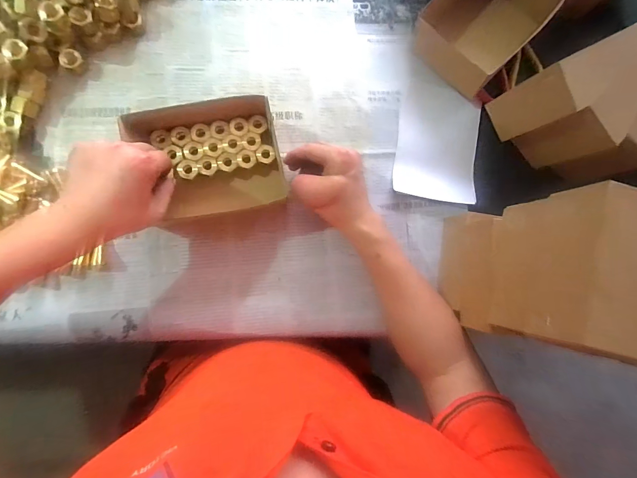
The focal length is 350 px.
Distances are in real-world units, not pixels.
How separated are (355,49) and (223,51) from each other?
170mm

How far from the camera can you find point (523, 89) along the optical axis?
396mm

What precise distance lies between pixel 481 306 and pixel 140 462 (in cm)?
32.9

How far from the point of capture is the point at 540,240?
287 millimetres

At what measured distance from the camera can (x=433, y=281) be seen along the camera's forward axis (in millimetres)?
450

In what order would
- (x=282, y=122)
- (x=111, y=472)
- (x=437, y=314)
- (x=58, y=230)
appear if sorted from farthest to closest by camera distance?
(x=282, y=122) > (x=437, y=314) > (x=58, y=230) > (x=111, y=472)

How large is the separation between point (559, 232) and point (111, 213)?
371mm

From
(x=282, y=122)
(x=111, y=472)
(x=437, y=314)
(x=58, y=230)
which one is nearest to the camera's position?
(x=111, y=472)

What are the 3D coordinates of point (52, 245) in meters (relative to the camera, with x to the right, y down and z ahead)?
(-0.211, 0.006, 0.286)

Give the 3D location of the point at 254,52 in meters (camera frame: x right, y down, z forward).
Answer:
(-0.079, -0.233, 0.448)

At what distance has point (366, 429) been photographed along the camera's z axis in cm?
27.0

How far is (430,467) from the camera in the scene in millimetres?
247

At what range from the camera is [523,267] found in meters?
0.30

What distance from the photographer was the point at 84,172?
30.5 centimetres

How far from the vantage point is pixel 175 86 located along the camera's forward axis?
0.43 m

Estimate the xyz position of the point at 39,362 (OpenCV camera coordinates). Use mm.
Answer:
(-602, 268, 771)

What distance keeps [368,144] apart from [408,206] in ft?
0.32

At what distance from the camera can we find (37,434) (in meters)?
0.78

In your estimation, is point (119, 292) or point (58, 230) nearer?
point (58, 230)

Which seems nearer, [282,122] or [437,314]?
[437,314]

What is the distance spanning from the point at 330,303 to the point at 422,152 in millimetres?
231

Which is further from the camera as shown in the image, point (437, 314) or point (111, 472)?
point (437, 314)

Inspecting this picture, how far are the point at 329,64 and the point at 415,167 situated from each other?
174 mm
